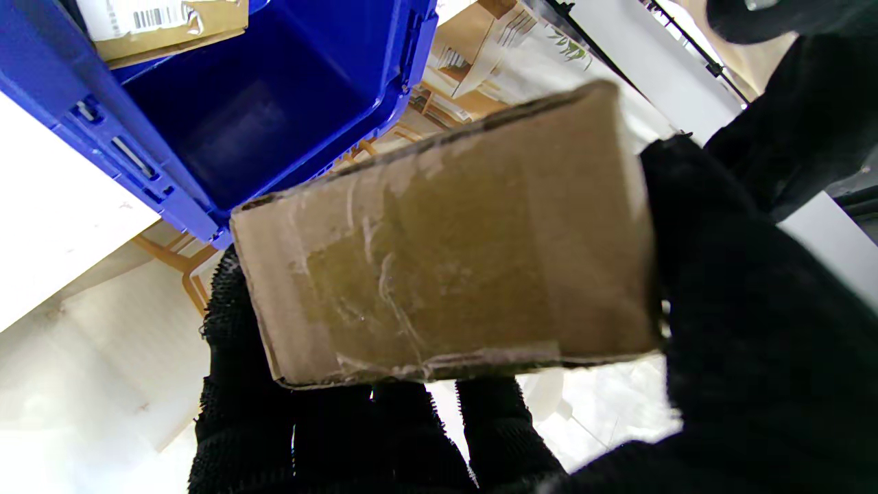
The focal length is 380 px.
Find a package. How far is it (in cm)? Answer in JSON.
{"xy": [449, 263], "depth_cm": 7.3}
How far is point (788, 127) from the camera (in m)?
0.165
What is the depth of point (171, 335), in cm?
54.7
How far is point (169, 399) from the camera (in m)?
0.508
